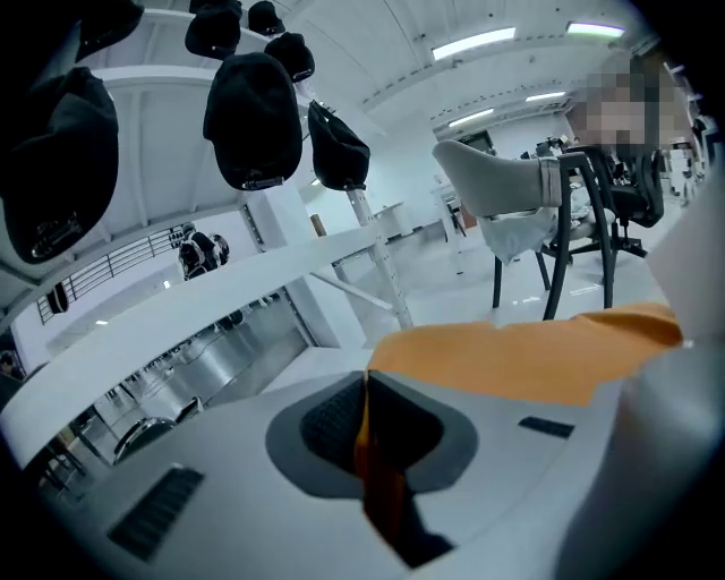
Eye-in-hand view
- Give me the range from the camera to pixel (x=500, y=199).
- 13.9 in
- Estimate, in the real 3D scene, the distance from pixel (x=229, y=283) to pixel (x=519, y=249).
- 25.3 in
- How far off is pixel (x=241, y=278) from whoever took this picture?
- 6.9 in
- Who's closer to the camera, pixel (x=519, y=249) or pixel (x=238, y=195)?
- pixel (x=519, y=249)
- What's the distance between pixel (x=500, y=199) and pixel (x=321, y=326)?
- 35.0 in
- From pixel (x=238, y=195), how far is pixel (x=271, y=342)?
- 27.5 in
- Pixel (x=229, y=283): less than 3.2 in from camera? Return a boolean.
- false
